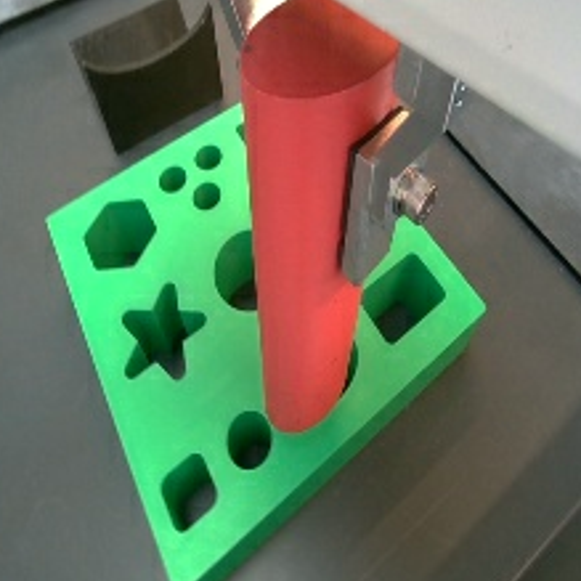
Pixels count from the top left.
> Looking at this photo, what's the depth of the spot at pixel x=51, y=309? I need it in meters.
About 0.339m
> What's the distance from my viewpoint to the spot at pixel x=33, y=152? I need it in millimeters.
About 414mm
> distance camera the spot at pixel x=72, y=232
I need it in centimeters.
About 30.7cm
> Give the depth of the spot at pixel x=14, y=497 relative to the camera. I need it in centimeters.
About 27.8cm
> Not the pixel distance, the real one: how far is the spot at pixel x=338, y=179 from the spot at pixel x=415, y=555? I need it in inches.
About 8.1in
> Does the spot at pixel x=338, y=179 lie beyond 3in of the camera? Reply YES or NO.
YES
